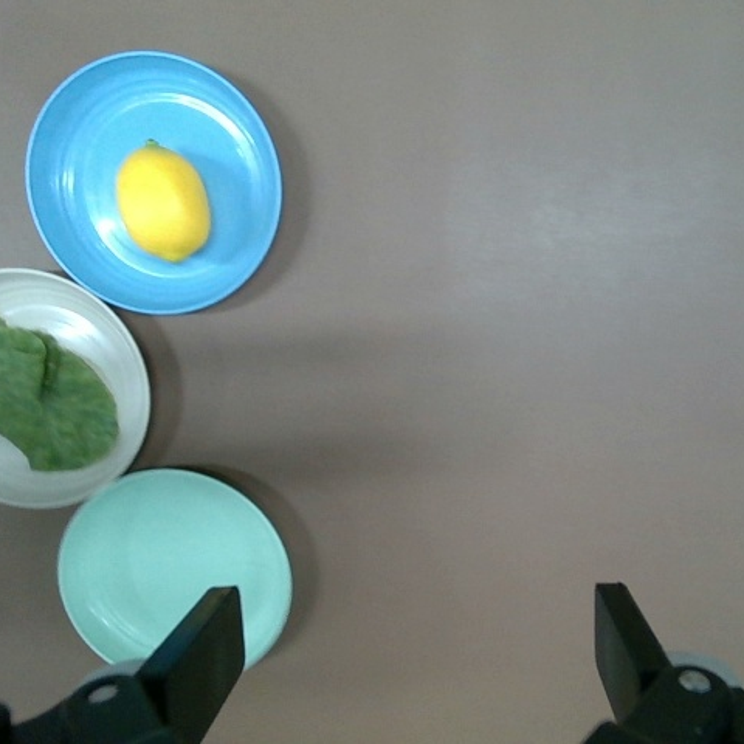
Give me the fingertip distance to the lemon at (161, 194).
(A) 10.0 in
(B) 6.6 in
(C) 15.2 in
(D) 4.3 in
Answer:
C
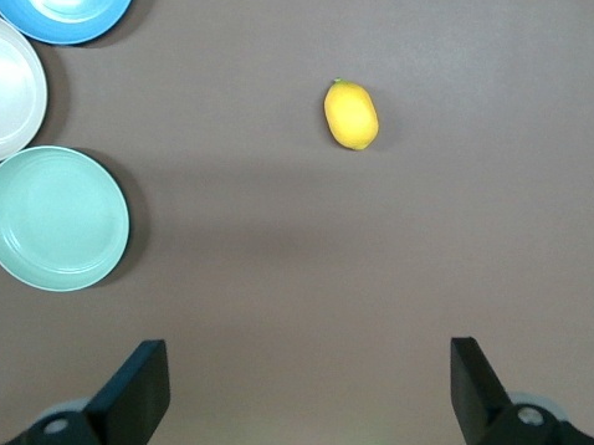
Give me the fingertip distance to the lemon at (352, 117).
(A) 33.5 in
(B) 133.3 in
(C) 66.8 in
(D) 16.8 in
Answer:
D
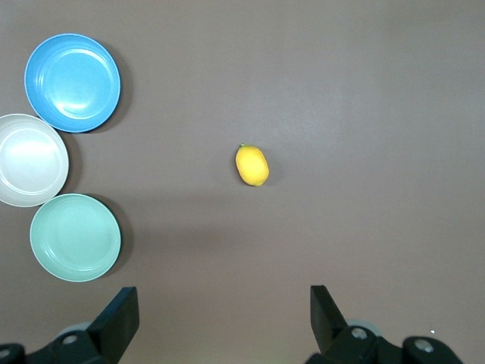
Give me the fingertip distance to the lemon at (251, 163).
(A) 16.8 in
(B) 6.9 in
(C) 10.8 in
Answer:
A
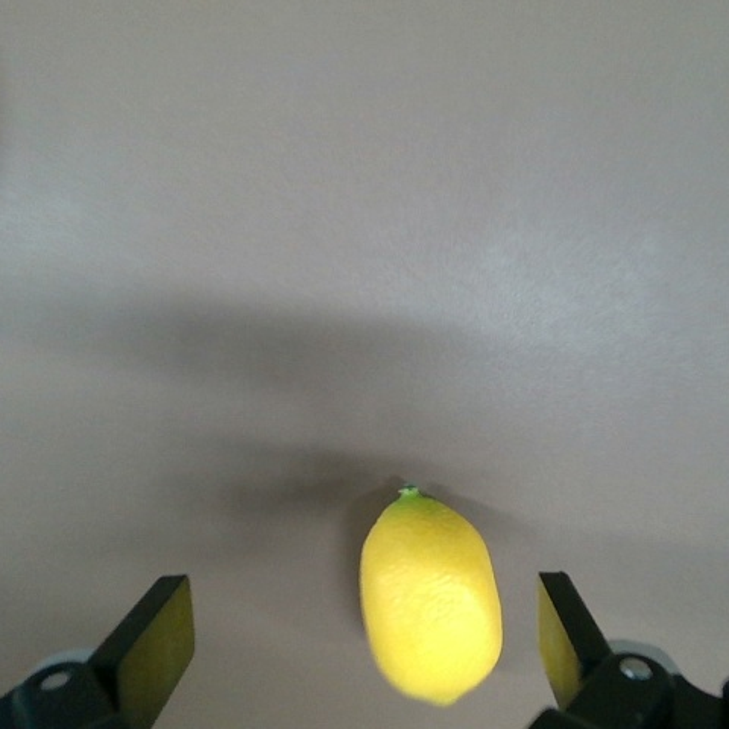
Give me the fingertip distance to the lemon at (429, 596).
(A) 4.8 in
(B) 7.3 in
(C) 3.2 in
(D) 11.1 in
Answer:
C
